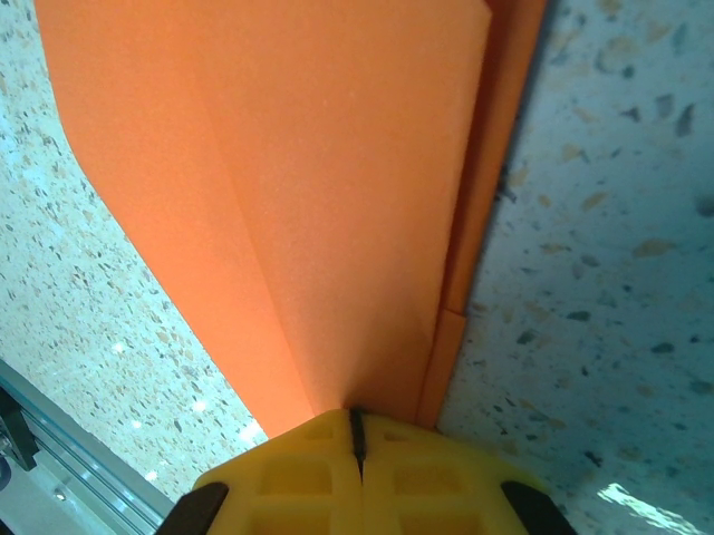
claw tip to the orange sheet near (271, 145) distance (metres) ... 0.062
